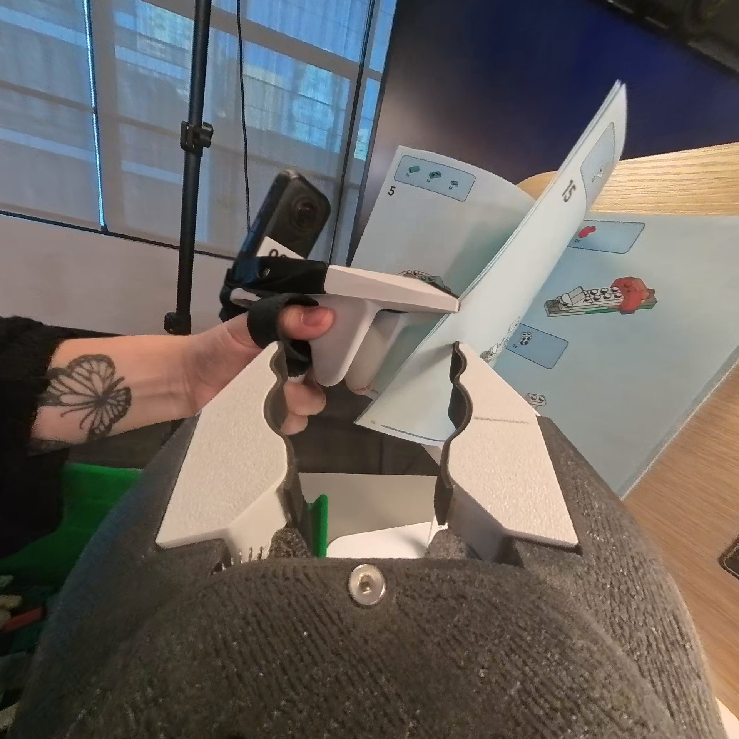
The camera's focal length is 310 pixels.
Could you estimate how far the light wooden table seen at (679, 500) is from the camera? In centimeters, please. Around 13 cm.
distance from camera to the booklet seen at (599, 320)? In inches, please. Around 7 in.
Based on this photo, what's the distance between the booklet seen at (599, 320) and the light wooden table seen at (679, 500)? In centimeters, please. Around 9 cm.
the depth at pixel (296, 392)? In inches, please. Around 7 in.
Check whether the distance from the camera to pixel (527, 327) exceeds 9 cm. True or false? True.
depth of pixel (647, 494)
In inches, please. Around 5 in.
